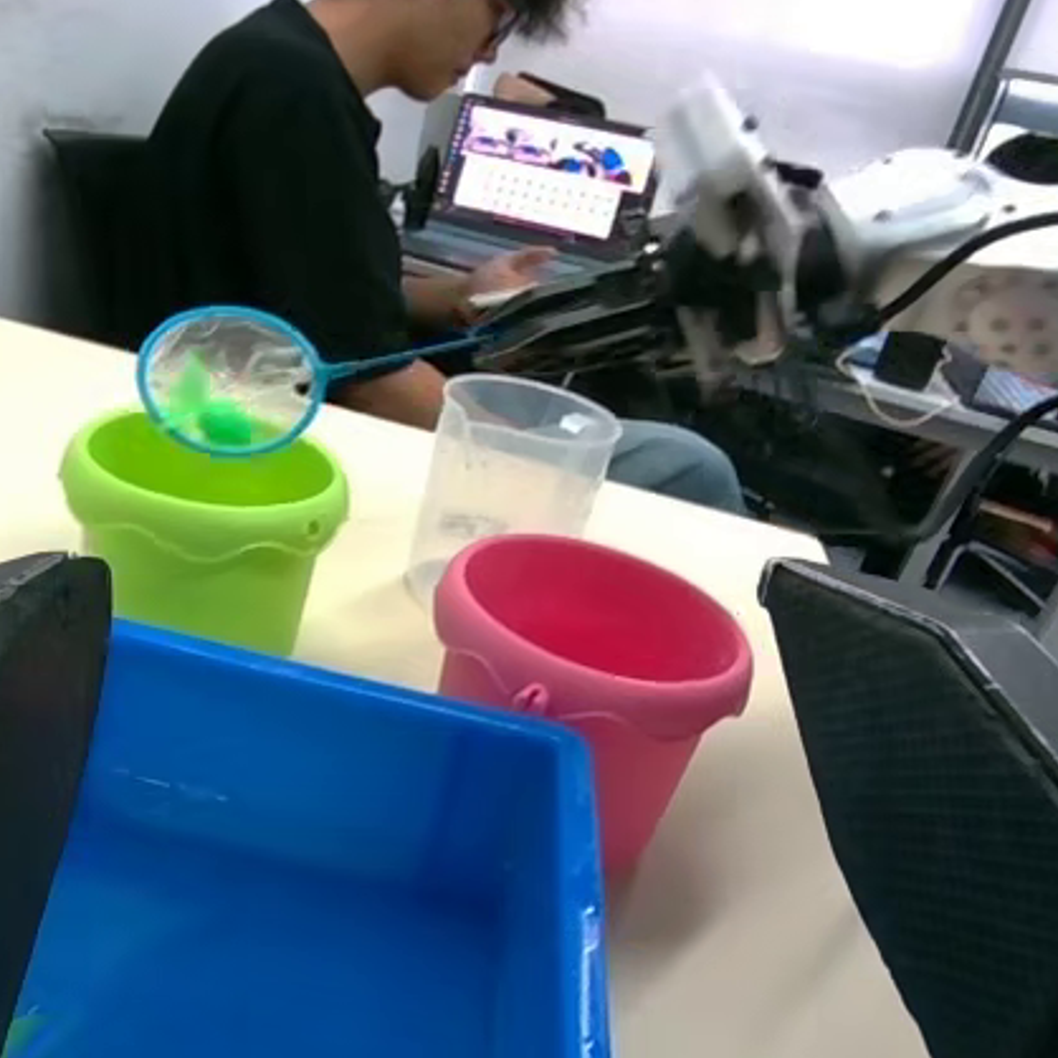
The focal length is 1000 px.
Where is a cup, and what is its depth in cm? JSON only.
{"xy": [550, 459], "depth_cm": 43.3}
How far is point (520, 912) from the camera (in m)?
0.283
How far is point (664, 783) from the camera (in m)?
0.336
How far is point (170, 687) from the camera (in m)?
0.310
